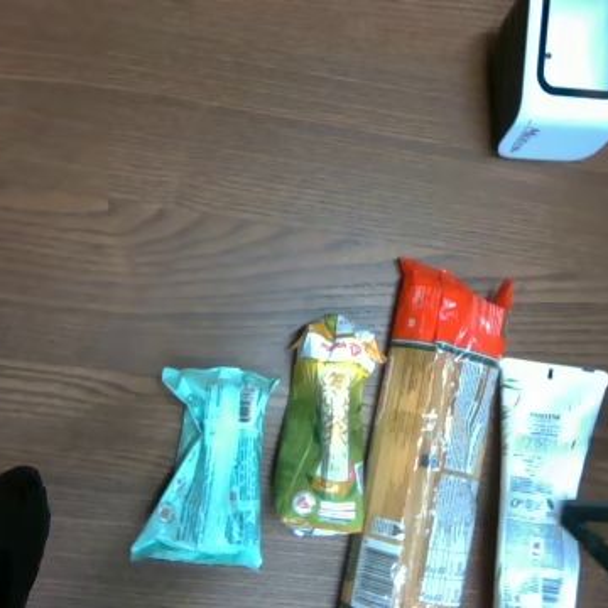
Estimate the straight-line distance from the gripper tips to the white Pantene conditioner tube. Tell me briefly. It's 33.8 centimetres.
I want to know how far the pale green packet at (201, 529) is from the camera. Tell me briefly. The camera is 33.9 centimetres from the pale green packet.
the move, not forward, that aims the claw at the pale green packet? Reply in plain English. Needs 7.7 centimetres to the left and 20.2 centimetres down to point at the pale green packet.
